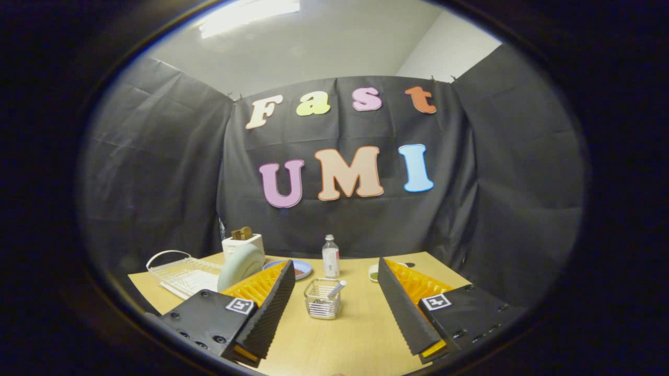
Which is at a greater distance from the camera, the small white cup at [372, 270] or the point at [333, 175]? point at [333, 175]
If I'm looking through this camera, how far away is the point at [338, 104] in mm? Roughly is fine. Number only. 1008
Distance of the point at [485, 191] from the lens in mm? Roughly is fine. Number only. 674
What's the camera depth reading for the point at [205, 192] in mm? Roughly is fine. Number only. 903
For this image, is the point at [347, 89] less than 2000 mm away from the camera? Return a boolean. True
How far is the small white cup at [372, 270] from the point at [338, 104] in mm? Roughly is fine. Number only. 1124
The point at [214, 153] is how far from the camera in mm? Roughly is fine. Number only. 982
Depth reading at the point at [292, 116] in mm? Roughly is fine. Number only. 1049
